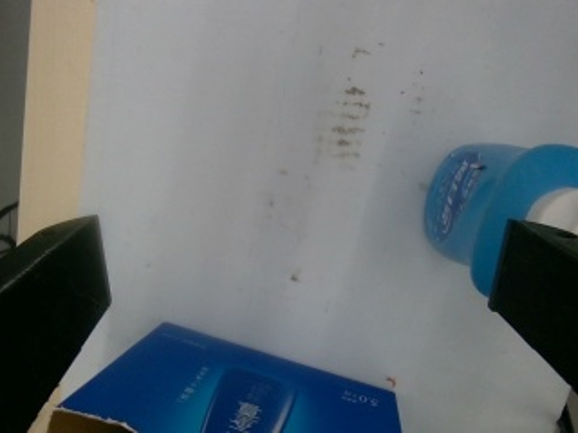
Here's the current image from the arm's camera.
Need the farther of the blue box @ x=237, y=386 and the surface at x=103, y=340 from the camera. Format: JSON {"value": "surface at x=103, y=340"}
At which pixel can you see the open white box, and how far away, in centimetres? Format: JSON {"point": null, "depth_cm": null}
